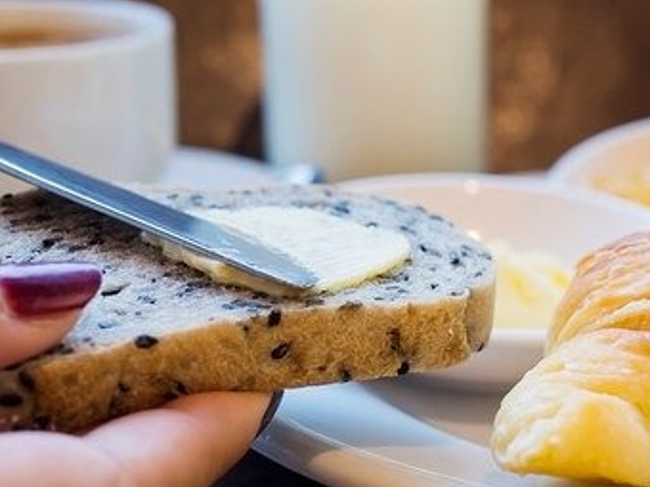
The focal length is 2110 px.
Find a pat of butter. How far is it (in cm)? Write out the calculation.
Location: (301, 243)
Endpoints: (148, 237), (408, 253)
Size in the image = √((408 - 148)² + (253 - 237)²) = 260 px
Physical size ≈ 5.3 cm
Distance from the camera = focal length × physical size / size in the image = 2110 × 5.3 / 260 = 43.0 cm
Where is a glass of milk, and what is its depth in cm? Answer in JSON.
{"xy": [375, 37], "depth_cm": 63.0}
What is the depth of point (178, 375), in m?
0.40
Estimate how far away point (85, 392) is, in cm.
38.9
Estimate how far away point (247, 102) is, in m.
0.70
